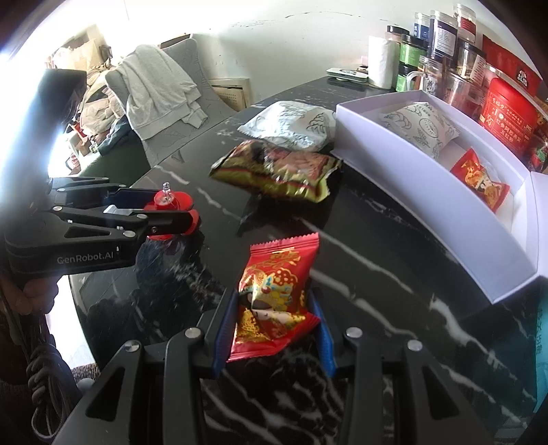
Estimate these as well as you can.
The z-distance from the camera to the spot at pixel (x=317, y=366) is 0.11m.
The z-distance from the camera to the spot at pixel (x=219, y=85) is 0.88m.
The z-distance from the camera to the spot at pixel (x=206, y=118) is 0.82m.
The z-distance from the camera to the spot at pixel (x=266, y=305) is 0.10m.
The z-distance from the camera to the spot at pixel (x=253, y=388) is 0.11m.
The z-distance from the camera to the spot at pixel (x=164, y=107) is 0.66m.
